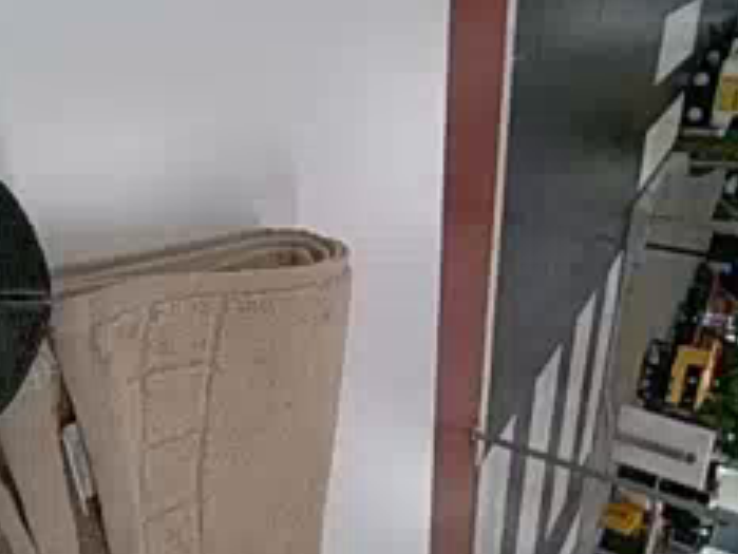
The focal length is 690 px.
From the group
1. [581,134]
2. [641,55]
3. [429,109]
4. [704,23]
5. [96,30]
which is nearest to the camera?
[96,30]

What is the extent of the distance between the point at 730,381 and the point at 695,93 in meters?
4.254

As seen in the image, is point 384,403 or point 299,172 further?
point 384,403

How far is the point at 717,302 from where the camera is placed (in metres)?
13.055

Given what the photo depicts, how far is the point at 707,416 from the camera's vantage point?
387.33 inches

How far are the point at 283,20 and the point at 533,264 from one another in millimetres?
3890

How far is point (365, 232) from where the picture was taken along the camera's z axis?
43.0cm

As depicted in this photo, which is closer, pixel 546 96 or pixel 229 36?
pixel 229 36

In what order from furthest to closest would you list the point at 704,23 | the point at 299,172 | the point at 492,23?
the point at 704,23 > the point at 492,23 > the point at 299,172

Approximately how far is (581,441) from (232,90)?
6926 mm

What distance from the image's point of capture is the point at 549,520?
6.289 meters

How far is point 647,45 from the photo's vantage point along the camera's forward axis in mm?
5703

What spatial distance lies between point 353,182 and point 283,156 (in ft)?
0.224

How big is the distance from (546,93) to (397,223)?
3.411m

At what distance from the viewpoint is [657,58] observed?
616.9cm

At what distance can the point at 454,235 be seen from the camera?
2.883m

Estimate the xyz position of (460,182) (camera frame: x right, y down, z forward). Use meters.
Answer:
(0.353, -0.378, 2.828)

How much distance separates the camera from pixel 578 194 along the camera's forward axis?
4734mm

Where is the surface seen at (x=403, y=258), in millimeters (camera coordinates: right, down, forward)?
(22, -13, 482)

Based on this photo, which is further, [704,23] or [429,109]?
[704,23]

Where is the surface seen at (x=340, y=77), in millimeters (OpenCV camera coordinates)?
(-17, -108, 374)

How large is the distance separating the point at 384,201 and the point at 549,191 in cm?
379.7

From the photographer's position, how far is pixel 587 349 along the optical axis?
609.0 centimetres
